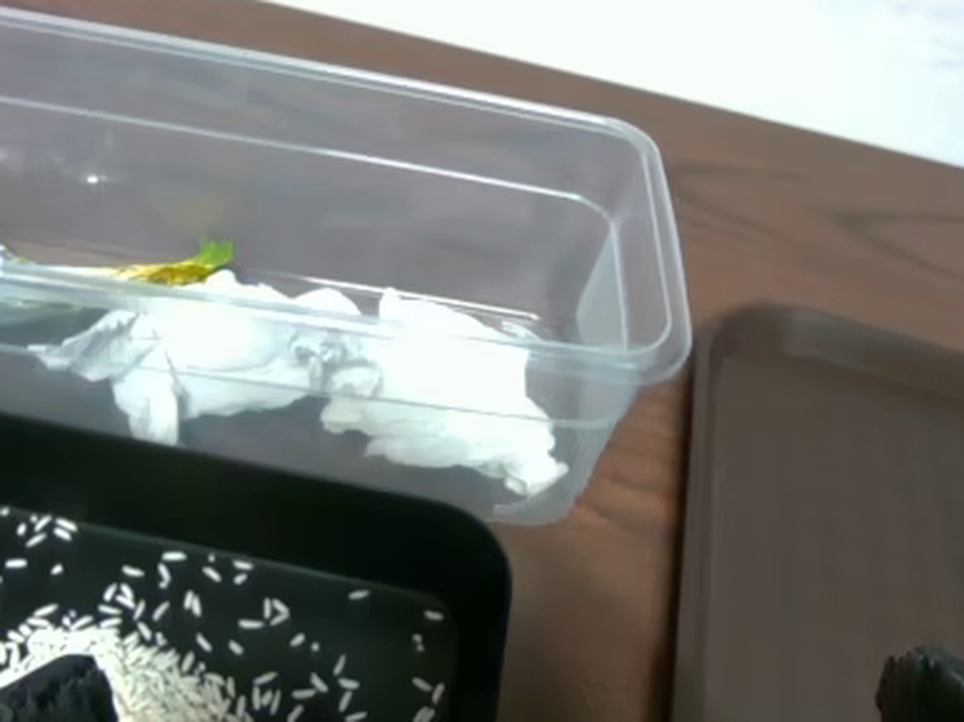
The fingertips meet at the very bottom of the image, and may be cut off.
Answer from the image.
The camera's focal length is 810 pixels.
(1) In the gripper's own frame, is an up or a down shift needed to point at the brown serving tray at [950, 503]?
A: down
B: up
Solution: A
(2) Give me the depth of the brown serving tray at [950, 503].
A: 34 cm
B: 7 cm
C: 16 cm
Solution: A
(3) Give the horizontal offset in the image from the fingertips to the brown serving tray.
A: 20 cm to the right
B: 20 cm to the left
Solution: A
